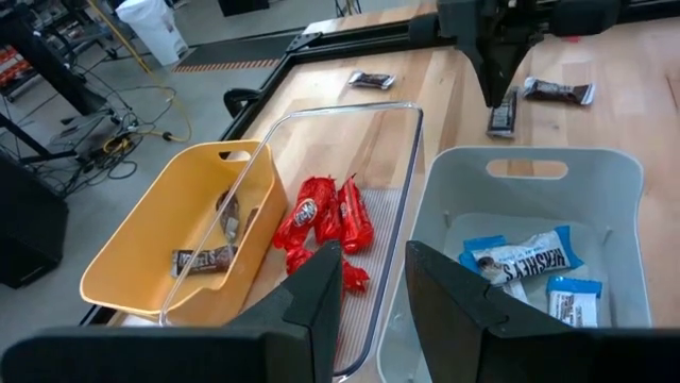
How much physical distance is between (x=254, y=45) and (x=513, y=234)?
3.51 meters

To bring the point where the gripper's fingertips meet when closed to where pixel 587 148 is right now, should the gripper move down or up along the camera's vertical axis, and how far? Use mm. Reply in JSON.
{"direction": "up", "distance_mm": 52}

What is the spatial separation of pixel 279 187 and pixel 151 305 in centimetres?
18.6

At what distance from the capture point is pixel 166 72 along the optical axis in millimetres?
3567

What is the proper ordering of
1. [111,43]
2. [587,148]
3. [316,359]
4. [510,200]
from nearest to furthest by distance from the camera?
1. [316,359]
2. [587,148]
3. [510,200]
4. [111,43]

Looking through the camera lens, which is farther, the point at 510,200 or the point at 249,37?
the point at 249,37

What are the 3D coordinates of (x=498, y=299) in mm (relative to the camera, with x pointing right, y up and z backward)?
(31, -21, -68)

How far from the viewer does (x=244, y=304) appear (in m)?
0.34

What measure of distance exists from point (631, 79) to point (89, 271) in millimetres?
602

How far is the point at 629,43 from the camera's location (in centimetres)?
42.1

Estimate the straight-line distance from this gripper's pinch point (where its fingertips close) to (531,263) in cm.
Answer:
20.3

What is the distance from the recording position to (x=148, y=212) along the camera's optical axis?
38.0 cm

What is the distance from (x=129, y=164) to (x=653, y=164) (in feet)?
9.54

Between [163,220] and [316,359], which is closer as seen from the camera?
[316,359]

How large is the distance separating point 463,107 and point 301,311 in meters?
0.43

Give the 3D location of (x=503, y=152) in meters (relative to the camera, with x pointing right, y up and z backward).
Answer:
(0.126, 0.033, -0.270)

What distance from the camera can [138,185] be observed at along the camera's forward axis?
2293mm

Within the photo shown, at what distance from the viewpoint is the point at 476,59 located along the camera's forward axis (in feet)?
1.15

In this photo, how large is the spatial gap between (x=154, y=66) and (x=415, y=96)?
423.4 centimetres

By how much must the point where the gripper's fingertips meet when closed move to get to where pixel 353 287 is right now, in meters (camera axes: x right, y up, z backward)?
(-0.001, -0.064, -0.197)

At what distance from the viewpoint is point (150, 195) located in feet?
1.26

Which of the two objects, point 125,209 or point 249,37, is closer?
point 125,209

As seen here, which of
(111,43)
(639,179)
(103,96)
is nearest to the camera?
(639,179)

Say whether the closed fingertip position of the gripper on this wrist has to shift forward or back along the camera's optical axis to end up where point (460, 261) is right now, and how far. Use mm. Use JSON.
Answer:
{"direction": "forward", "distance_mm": 163}

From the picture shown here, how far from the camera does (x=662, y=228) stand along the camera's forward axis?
26.9 centimetres

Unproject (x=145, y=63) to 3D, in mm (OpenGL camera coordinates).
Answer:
(-2285, 1513, -3939)

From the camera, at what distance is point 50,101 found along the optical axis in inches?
146.67
